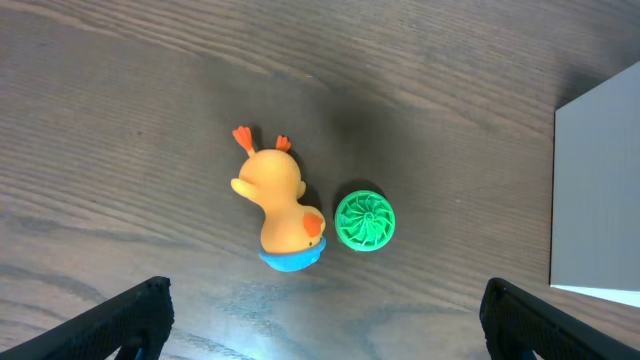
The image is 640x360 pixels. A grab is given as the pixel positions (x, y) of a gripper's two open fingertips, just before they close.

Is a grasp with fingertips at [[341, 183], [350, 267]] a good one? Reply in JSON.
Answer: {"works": true}

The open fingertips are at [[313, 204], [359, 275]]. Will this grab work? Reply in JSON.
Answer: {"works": false, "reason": "slips"}

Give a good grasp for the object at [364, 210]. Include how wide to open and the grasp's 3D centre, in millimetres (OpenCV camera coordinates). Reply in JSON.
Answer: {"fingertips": [[338, 188], [383, 258]], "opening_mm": 74, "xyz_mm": [34, 38, 292]}

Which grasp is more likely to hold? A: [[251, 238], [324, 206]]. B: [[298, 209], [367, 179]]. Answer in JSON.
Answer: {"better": "A", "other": "finger_hits_object"}

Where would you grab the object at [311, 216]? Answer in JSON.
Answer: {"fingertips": [[230, 204], [309, 168]]}

